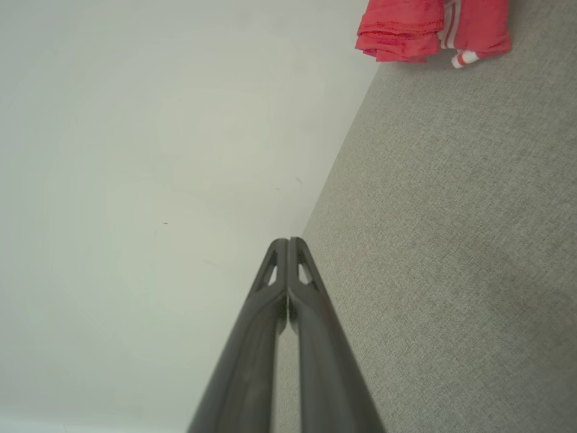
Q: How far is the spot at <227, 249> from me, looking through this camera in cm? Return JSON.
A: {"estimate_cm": 61.8}
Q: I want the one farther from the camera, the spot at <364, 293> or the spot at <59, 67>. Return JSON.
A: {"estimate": "spot at <59, 67>"}
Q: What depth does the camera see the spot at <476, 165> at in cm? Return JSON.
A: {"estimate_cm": 18.8}
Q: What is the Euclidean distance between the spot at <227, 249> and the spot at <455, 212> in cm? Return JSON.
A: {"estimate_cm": 49.4}
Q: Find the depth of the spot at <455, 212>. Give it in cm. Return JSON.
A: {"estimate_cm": 19.2}
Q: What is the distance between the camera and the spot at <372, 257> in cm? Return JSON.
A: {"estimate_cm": 27.7}
